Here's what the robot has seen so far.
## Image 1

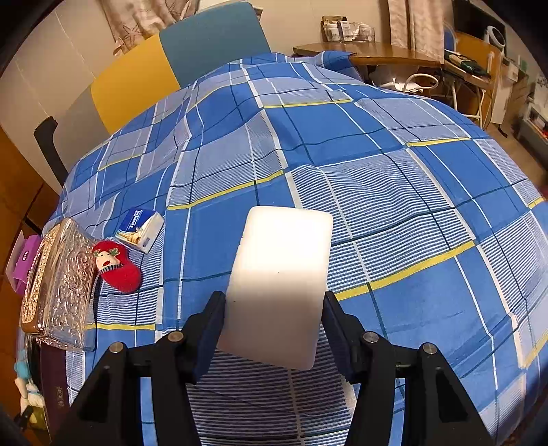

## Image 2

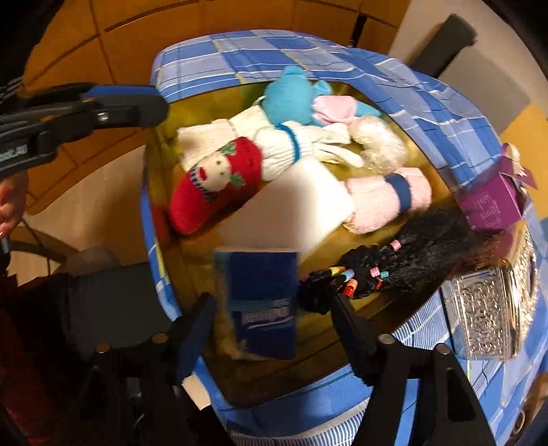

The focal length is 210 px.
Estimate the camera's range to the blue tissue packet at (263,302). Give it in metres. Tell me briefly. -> Estimated at 0.121 metres.
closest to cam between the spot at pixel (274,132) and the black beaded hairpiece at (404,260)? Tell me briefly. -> the black beaded hairpiece at (404,260)
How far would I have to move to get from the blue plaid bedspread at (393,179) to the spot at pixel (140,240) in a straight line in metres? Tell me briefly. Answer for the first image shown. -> 0.312 metres or so.
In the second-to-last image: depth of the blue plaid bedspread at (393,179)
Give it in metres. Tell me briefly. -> 0.204 metres from the camera.
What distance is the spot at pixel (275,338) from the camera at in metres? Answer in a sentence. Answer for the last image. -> That's 0.121 metres.
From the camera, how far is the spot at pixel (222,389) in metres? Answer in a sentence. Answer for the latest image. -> The spot at pixel (222,389) sits about 0.090 metres away.
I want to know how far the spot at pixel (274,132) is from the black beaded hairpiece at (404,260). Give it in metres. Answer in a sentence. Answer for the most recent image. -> My estimate is 0.145 metres.
